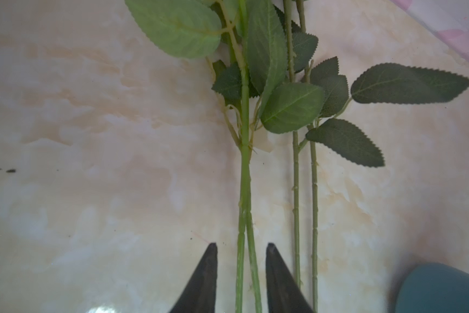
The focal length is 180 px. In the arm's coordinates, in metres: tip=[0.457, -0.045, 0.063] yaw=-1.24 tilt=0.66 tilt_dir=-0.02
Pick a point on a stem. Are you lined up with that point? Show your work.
Stem: pixel (297, 222)
Going straight down, the gripper lands at: (221, 228)
Error right in the picture: about 0.065 m
Error up in the picture: about 0.001 m
Picture right, in the arm's axes = (cos(yaw), sin(yaw)) = (cos(-1.24), sin(-1.24)) = (0.325, -0.946)
Picture up, in the arm's axes = (-sin(yaw), cos(yaw)) = (0.946, 0.325)
Move = error right * picture right + error up * picture up = 0.065 * (0.325, -0.946) + 0.001 * (0.946, 0.325) = (0.022, -0.061) m
Target = tip + move = (0.457, -0.045) + (0.022, -0.061) = (0.479, -0.106) m
Length of the move = sqrt(0.022^2 + (-0.061)^2) = 0.065 m
Lined up (within 0.02 m)? 0.065 >= 0.02, so no
